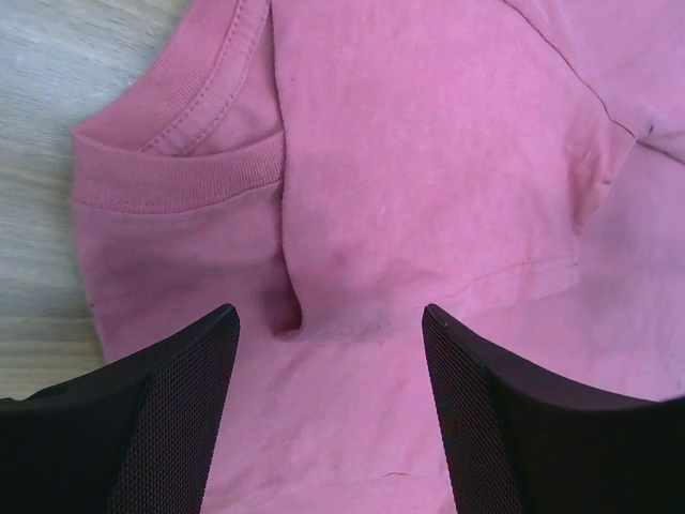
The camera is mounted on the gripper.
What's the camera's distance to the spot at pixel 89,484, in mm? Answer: 67 mm
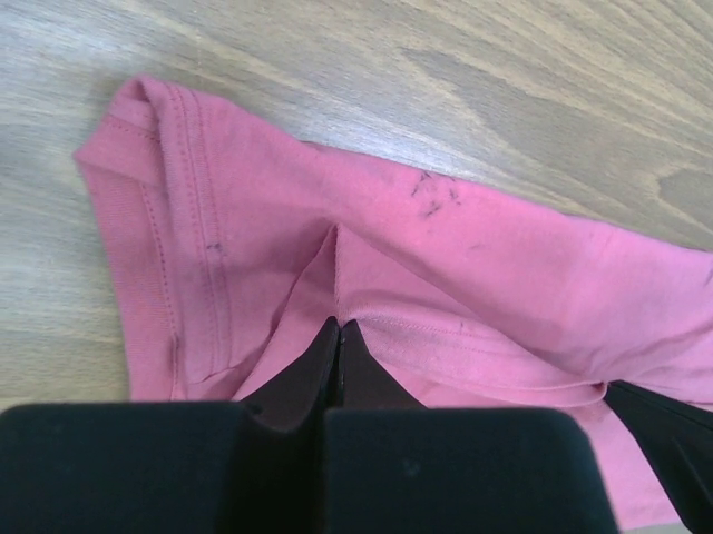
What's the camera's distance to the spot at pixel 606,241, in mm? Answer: 256 mm
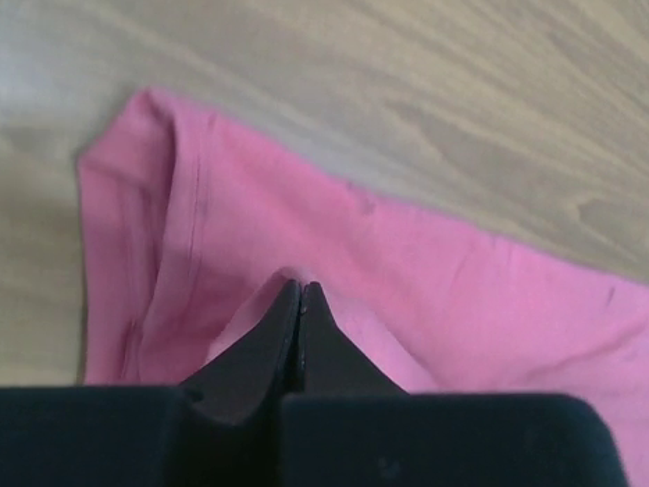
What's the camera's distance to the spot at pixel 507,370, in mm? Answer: 375 mm
